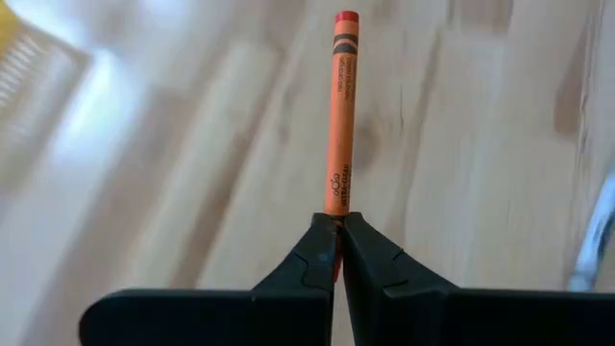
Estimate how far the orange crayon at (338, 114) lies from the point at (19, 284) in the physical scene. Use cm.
21.5
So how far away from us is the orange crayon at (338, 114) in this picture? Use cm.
10.1
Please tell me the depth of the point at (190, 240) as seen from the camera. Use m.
0.178
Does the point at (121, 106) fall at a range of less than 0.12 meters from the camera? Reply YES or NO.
NO
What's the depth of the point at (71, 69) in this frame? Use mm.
231
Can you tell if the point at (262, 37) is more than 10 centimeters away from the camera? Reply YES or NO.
YES
